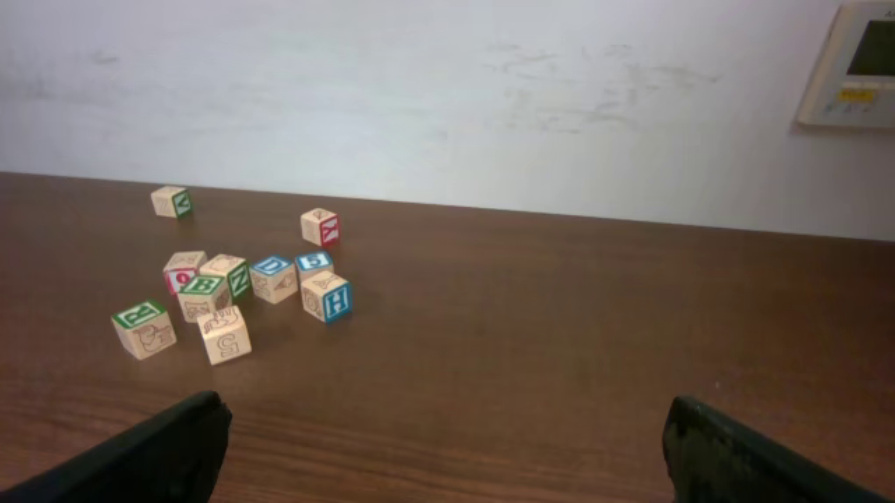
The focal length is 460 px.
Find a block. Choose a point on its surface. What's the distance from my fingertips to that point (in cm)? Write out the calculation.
Where the fingertips would meet: pixel (442, 416), depth ≈ 9.5 cm
Block: pixel (141, 323), depth ≈ 34.3 cm
Ahead = object depth - fingertip depth = 34.3 - 9.5 = 24.8 cm
Right of the fingertips ≈ -23.0 cm
Down from the fingertips ≈ 2.1 cm
Total distance = √(ahead² + right² + down²) = √(24.8² + (-23.0)² + 2.1²) = 33.9 cm
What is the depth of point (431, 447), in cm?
28.7
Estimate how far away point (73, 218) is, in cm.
56.5
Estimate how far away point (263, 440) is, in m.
0.287
